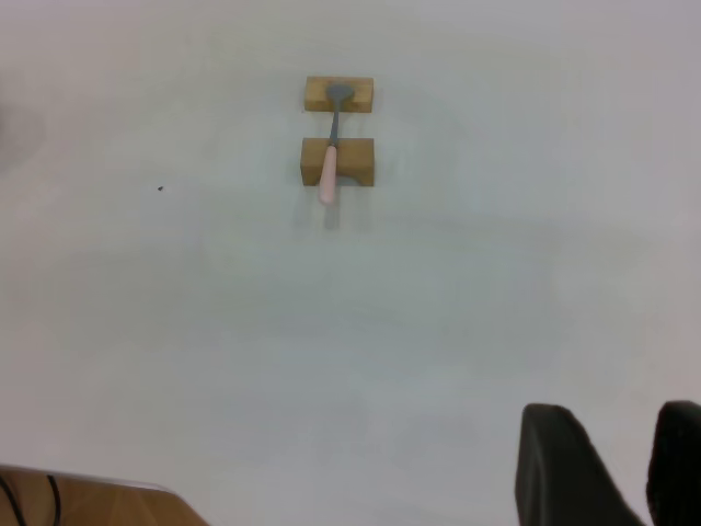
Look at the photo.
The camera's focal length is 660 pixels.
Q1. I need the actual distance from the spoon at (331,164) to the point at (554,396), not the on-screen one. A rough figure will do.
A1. 10 inches.

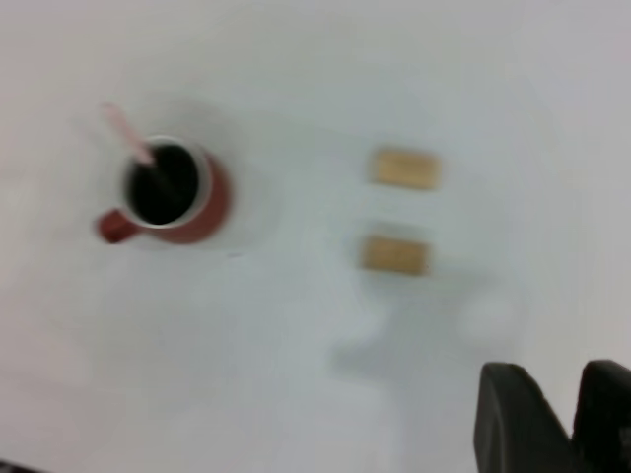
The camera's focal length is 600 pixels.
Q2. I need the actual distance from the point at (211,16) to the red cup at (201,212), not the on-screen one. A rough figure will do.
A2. 9 inches.

